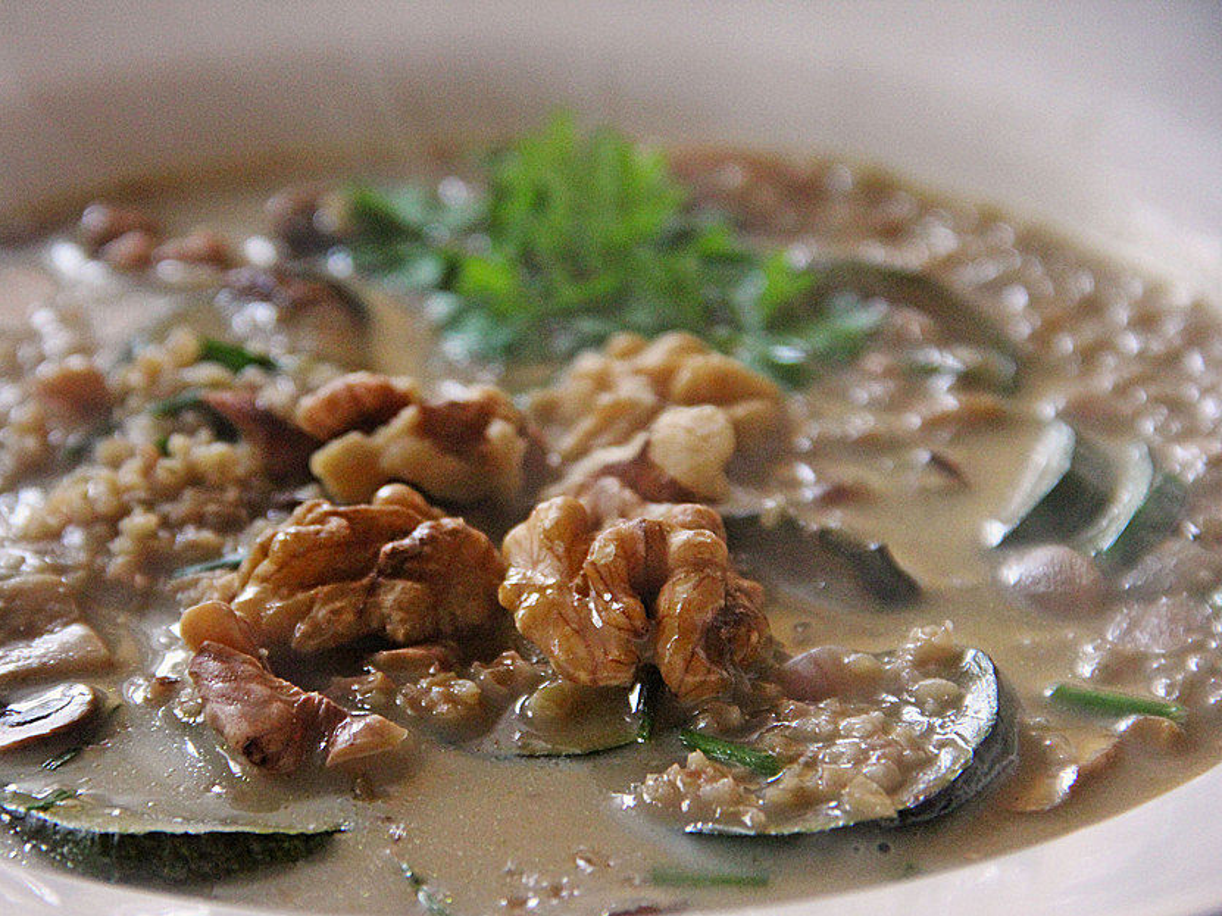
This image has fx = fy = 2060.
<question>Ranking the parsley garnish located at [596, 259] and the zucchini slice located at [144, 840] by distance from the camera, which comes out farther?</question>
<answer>parsley garnish</answer>
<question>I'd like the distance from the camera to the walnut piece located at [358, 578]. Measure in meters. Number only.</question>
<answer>0.192</answer>
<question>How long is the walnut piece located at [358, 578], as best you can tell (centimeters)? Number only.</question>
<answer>2.9</answer>
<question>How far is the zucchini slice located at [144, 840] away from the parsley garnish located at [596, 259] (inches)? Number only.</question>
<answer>4.2</answer>
